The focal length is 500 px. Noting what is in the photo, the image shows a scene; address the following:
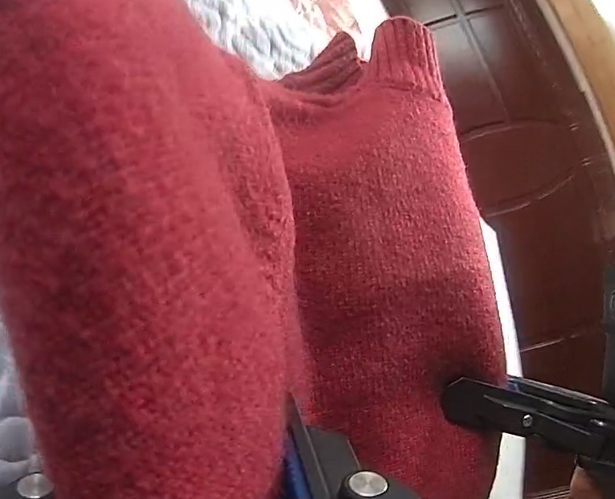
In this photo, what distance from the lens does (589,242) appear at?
107.8 centimetres

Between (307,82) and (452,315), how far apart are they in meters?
0.119

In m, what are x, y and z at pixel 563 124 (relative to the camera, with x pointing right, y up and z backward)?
(0.664, 0.310, -1.105)

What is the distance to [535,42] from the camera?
1.126 meters

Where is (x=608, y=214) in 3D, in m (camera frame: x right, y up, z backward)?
(0.768, 0.091, -1.073)

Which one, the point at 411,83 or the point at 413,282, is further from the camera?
the point at 411,83

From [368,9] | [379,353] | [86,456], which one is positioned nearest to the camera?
[86,456]

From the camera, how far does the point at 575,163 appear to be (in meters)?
1.095

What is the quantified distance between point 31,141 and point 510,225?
118.1 cm

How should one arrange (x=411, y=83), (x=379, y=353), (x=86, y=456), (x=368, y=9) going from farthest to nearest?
(x=368, y=9)
(x=411, y=83)
(x=379, y=353)
(x=86, y=456)

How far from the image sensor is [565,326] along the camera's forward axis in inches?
42.55

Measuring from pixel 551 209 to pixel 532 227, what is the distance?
6.9 centimetres

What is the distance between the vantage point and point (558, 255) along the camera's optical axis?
1090 mm

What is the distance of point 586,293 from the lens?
42.21 inches

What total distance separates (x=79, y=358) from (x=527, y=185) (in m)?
1.207

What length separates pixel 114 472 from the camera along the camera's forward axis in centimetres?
5.9

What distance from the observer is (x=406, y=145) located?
0.606ft

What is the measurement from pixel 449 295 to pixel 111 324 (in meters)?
0.133

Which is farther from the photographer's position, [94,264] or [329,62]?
[329,62]

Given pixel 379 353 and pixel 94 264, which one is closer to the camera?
pixel 94 264

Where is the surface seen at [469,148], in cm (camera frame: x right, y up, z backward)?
(39.7, 24.0, -112.7)

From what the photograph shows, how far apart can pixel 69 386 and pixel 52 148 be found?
33 mm

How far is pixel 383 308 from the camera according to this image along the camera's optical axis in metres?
0.163
